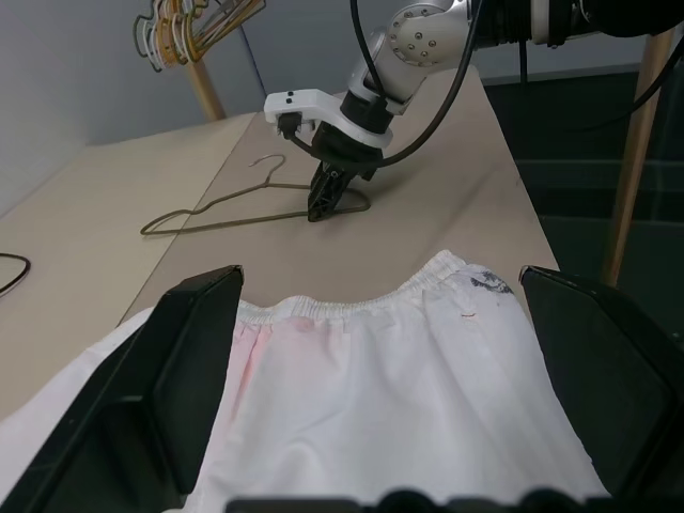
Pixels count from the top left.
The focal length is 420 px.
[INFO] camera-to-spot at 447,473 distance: 20.5 cm
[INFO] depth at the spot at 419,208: 40.9 cm
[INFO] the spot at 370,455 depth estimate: 22.2 cm
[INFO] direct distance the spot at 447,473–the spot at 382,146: 28.5 cm
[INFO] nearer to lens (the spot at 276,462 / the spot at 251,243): The spot at 276,462
